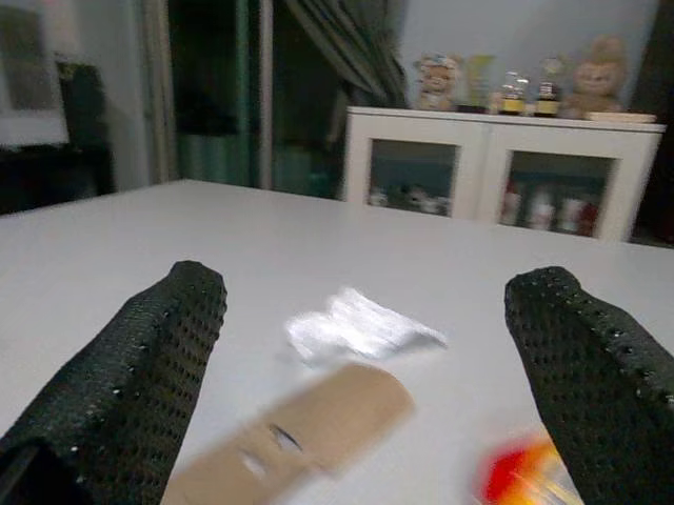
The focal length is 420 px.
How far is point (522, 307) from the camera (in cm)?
9.5
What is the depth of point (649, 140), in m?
0.894
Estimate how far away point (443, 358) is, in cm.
33.5
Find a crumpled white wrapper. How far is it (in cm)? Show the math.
Pixel: (358, 326)
Endpoints: (285, 331), (412, 319)
Apparent size = sqrt((412 - 285)^2 + (331 - 319)^2) = 128 px
True size: about 11.4 cm
Distance = focal length * true size / apparent size = 420 * 11.4 / 128 = 37.4 cm
